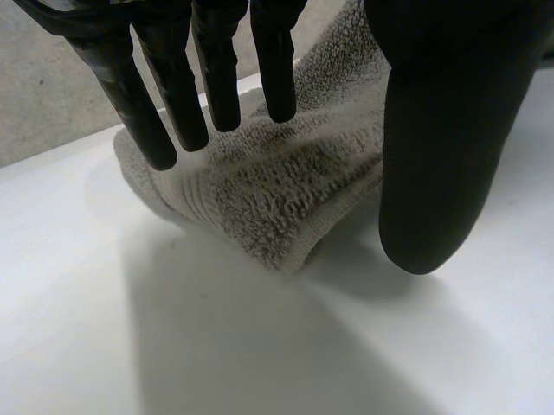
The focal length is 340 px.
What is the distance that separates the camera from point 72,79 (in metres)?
0.553

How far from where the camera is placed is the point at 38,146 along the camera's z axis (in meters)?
0.560

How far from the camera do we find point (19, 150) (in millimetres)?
549

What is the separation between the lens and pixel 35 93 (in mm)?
535

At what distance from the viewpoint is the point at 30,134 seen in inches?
21.66

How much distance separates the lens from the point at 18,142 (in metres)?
0.546

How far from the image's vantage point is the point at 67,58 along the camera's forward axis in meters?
0.541
